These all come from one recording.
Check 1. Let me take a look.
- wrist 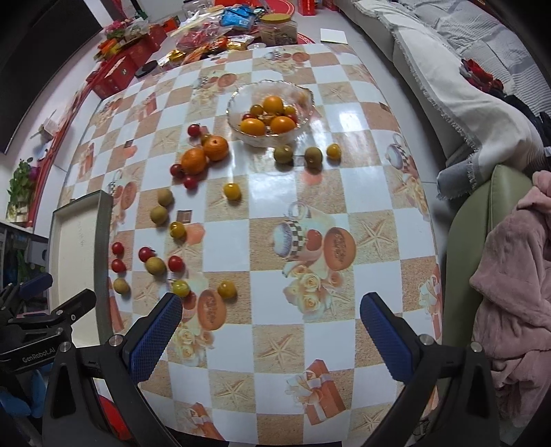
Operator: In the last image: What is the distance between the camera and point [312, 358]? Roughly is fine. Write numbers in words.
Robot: Twenty-two centimetres.
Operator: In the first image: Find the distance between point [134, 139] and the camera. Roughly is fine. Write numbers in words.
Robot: Thirty-four centimetres.
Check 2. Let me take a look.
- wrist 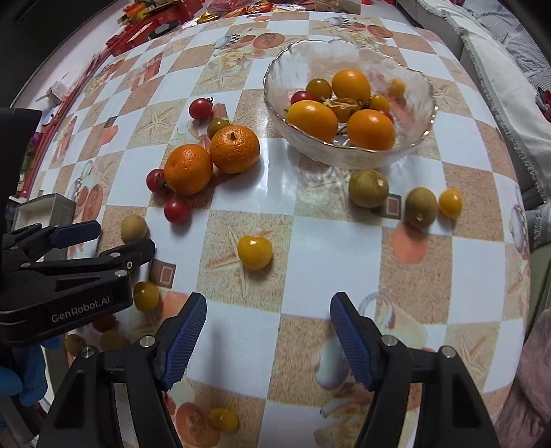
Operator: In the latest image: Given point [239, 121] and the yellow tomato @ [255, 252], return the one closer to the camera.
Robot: The yellow tomato @ [255, 252].
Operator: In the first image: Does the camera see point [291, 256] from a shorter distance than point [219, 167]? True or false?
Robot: True.
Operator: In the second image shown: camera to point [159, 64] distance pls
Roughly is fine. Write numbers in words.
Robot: Twenty-five centimetres.
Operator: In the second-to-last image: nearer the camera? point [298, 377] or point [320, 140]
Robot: Point [298, 377].
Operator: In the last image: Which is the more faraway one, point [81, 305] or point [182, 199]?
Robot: Point [182, 199].
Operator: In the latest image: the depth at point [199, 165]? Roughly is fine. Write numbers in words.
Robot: Fourteen centimetres.
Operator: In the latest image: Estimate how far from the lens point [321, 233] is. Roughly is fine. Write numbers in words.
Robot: Fifteen centimetres.
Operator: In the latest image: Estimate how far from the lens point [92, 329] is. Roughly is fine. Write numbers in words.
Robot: Fifteen centimetres.
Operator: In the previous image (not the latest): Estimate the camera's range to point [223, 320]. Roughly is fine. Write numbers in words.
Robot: Twenty-four centimetres.
